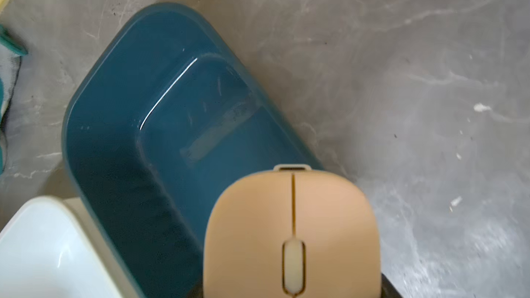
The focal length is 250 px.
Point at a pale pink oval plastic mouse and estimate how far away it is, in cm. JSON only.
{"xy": [291, 281], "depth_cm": 7.4}
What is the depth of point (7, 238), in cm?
22.9
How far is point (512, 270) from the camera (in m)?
0.18
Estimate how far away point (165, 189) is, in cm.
24.6
